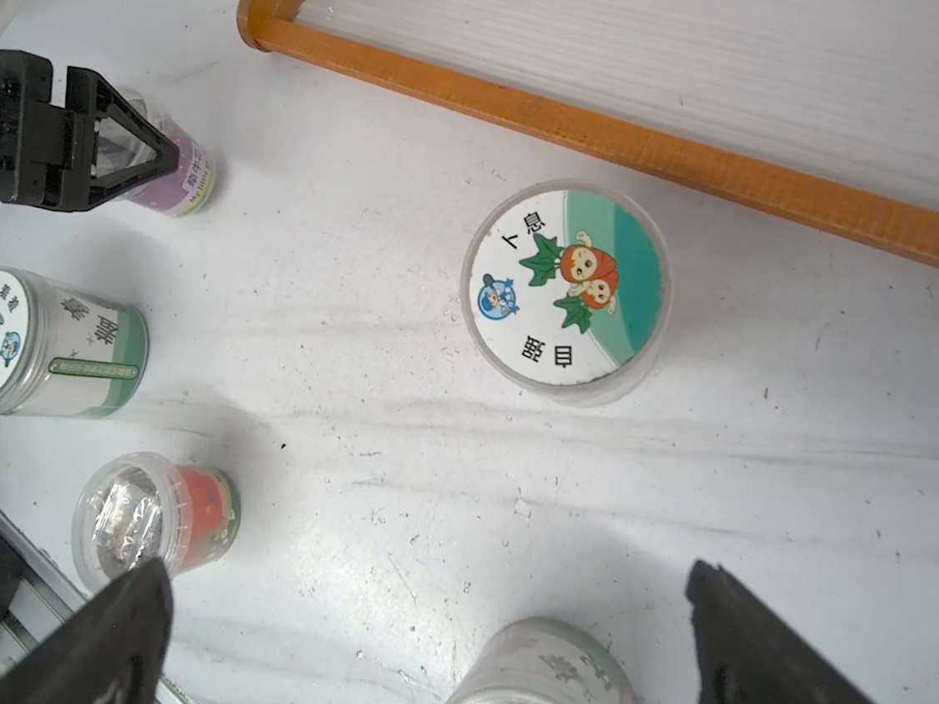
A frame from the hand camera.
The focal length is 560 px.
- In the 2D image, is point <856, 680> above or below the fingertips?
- Below.
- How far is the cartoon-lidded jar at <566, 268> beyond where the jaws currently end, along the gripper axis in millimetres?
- 141mm.
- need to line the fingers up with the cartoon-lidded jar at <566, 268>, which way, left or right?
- Right.
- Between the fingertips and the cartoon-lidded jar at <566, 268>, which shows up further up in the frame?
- The cartoon-lidded jar at <566, 268>.
